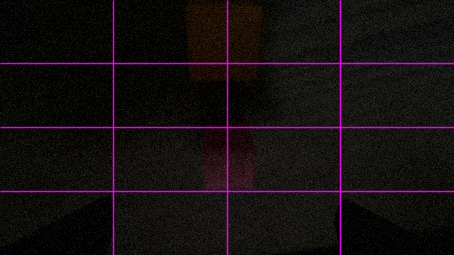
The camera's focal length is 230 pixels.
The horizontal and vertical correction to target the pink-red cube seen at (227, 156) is 0.1 cm to the right and 1.4 cm up.
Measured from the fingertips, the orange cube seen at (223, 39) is 6.9 cm away.
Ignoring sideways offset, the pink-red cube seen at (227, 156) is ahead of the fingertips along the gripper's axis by 2.2 cm.
